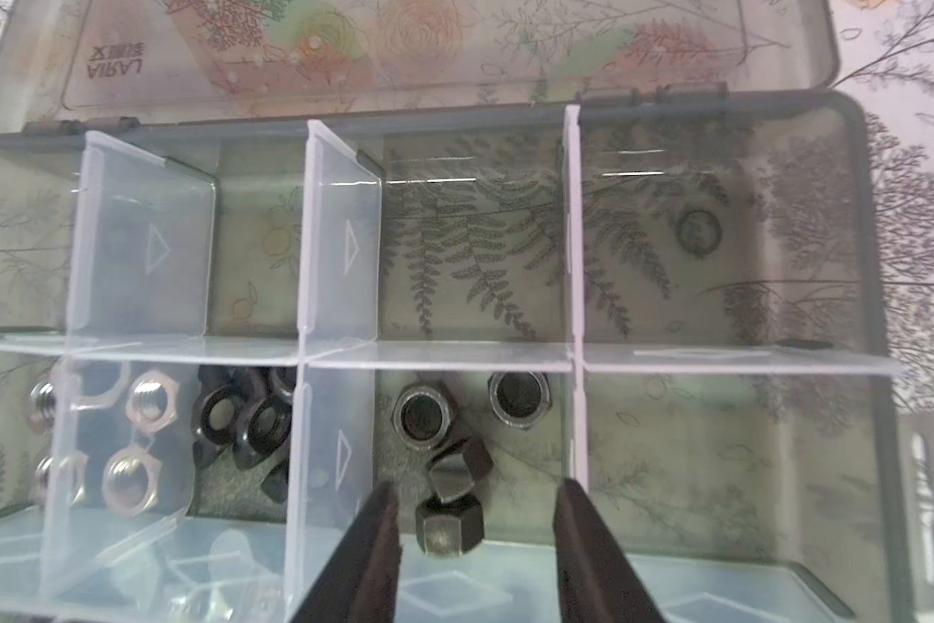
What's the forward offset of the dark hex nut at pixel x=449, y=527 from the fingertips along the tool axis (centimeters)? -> around 3 cm
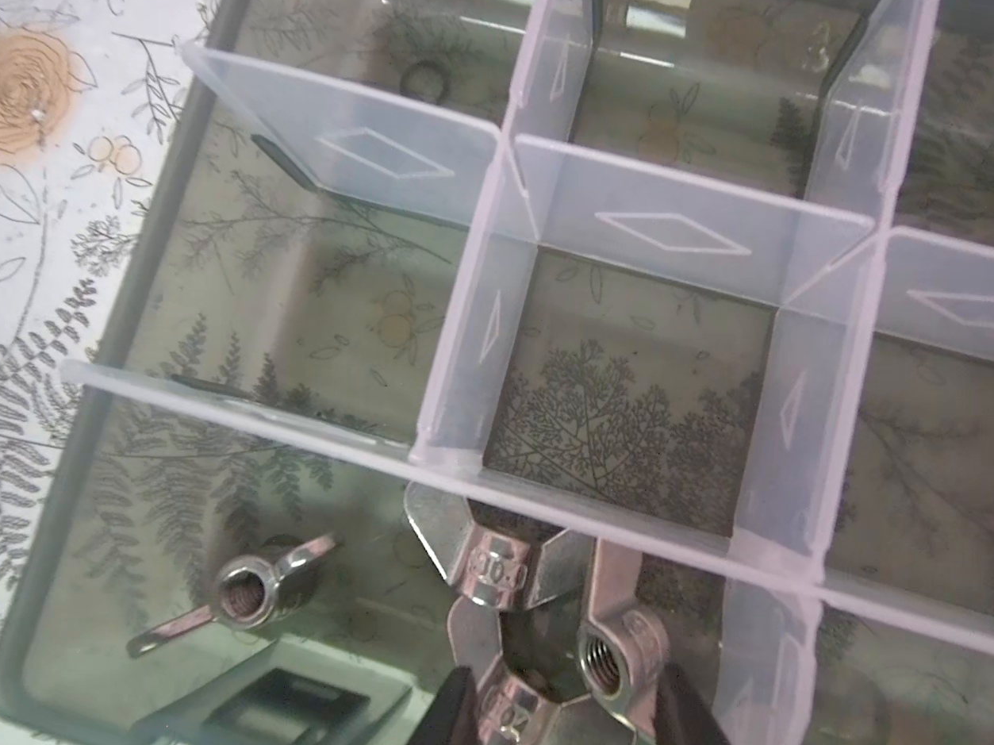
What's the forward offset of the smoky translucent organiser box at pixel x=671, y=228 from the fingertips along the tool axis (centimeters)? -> around 6 cm
